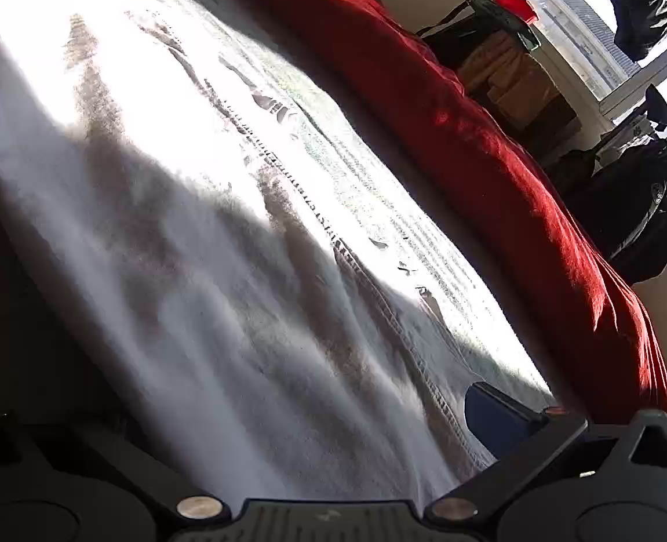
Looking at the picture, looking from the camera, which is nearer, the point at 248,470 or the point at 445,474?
the point at 248,470

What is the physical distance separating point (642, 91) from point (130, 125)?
2492 mm

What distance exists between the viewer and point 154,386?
0.13 metres

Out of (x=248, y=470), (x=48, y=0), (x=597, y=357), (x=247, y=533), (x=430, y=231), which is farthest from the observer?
(x=597, y=357)

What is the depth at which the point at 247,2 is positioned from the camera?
542 millimetres

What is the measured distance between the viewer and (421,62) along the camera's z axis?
59.5 centimetres

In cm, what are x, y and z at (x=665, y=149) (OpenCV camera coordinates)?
(116.5, -43.5, 114.2)

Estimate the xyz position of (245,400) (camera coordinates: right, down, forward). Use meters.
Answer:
(-0.034, 0.050, 0.159)

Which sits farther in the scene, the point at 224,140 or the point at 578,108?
the point at 578,108

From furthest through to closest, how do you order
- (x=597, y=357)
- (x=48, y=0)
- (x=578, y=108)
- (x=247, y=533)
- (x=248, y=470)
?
(x=578, y=108) → (x=597, y=357) → (x=48, y=0) → (x=248, y=470) → (x=247, y=533)

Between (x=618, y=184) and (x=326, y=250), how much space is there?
1.41 m

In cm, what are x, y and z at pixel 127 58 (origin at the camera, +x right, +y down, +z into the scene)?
(-13.3, -13.9, 23.4)

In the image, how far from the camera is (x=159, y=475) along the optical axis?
65mm

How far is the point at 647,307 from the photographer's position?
196.8cm

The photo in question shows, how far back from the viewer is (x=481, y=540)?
0.162 feet

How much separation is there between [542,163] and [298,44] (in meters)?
1.51

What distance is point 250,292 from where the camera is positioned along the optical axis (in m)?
0.20

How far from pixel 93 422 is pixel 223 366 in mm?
84

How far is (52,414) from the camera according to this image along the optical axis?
0.357 feet

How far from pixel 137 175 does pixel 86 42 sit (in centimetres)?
12.1

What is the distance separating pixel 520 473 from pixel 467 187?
0.53 metres

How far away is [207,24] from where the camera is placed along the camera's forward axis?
39.3 cm

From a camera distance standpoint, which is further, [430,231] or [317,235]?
[430,231]
